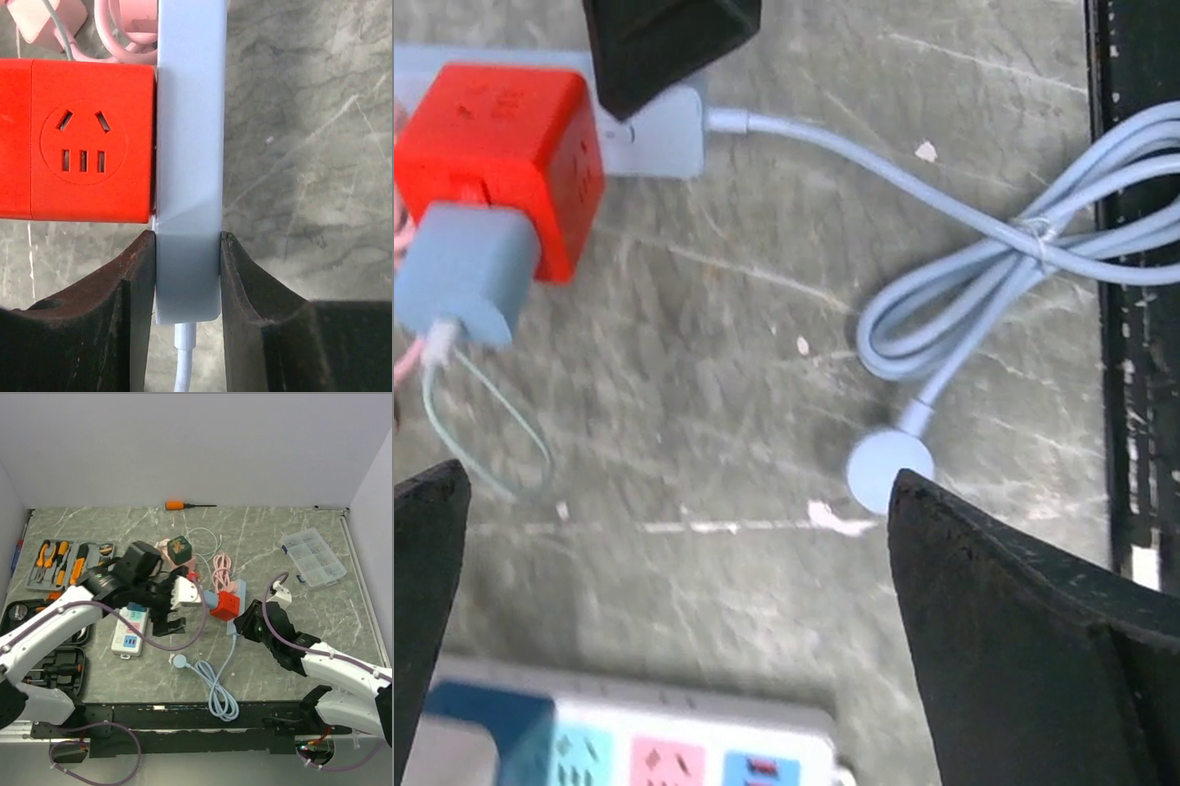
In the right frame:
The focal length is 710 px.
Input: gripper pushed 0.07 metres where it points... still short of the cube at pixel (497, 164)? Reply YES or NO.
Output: YES
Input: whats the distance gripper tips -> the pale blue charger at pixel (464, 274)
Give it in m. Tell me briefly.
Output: 0.131 metres, roughly.
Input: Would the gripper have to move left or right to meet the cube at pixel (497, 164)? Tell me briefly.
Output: Confirmed: left.
